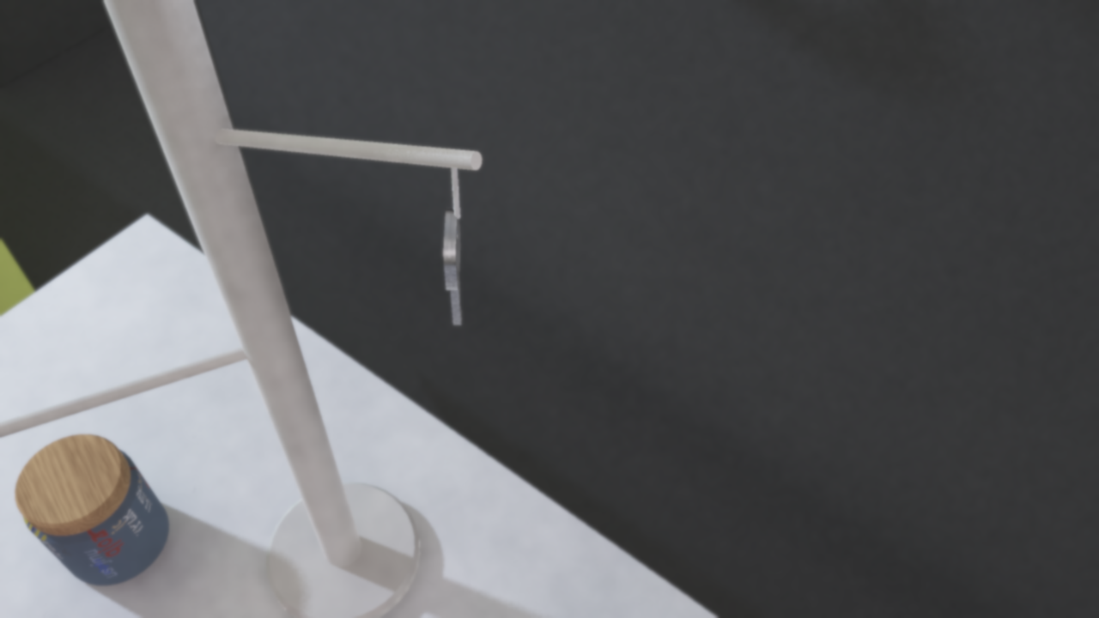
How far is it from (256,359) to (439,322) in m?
0.458

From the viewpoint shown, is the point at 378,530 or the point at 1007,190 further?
the point at 378,530

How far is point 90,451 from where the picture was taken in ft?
1.942

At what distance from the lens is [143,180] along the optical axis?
2053mm

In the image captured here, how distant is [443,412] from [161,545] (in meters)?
0.421

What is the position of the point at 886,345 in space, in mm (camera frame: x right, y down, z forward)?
(196, 21, 542)

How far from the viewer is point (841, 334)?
0.559 meters

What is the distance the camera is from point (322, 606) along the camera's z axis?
2.030ft

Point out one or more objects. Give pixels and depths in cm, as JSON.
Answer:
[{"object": "key", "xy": [452, 263], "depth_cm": 29.2}]

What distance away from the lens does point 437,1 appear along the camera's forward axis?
0.593m

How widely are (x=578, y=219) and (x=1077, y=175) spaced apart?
1.055 feet

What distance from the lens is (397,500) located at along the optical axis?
26.29 inches

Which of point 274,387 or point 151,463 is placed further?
point 151,463

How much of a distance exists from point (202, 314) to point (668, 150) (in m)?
0.436

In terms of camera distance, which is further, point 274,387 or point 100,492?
point 100,492

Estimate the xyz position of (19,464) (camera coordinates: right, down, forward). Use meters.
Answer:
(-0.391, 0.115, 0.688)

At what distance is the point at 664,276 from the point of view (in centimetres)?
63.0

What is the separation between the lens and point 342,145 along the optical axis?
299mm
